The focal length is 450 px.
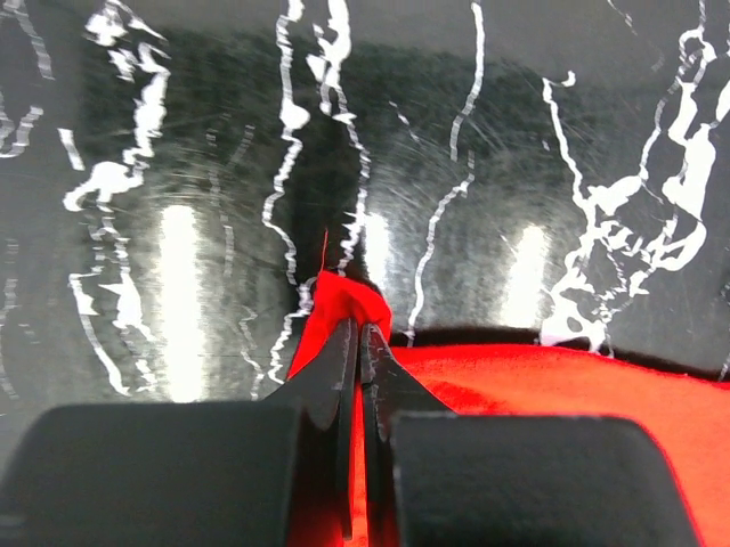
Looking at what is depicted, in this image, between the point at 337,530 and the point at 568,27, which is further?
the point at 568,27

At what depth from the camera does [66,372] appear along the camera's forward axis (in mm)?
145

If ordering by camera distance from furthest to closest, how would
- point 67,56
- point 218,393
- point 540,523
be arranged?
point 218,393, point 67,56, point 540,523

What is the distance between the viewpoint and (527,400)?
17.0cm

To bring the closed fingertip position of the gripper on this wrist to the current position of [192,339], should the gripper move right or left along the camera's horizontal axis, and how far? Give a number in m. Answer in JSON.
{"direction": "left", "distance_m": 0.056}

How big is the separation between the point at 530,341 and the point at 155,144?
145mm

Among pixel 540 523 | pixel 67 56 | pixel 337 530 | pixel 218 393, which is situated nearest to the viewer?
pixel 540 523

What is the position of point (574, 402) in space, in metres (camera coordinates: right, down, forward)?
(0.082, 0.049, 0.174)

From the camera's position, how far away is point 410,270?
0.499 feet

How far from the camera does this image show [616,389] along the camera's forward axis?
177mm

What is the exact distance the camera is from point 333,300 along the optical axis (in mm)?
150

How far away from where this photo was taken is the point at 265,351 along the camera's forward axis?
153 mm

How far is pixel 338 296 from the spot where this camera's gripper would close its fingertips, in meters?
0.015

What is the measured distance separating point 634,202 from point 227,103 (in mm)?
141

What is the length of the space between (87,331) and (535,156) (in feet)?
0.514

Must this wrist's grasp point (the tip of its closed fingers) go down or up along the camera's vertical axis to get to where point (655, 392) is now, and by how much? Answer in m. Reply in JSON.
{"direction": "down", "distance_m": 0.028}

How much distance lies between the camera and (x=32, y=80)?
0.389 feet

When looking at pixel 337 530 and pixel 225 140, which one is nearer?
pixel 337 530

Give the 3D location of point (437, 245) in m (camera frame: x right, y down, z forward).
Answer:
(0.024, -0.011, 0.151)

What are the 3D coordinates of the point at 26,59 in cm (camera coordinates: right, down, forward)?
(-9.0, -5.8, 11.7)

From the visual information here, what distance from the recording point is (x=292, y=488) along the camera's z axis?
37 millimetres

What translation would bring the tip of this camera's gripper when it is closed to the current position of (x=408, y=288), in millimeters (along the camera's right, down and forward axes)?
(17, -15, 5)

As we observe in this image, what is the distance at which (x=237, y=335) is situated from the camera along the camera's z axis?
0.150 metres

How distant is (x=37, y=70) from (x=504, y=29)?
132 millimetres

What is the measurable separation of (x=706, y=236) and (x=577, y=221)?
0.055m

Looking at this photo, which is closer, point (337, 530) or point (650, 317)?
point (337, 530)

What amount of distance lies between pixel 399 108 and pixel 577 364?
117 millimetres
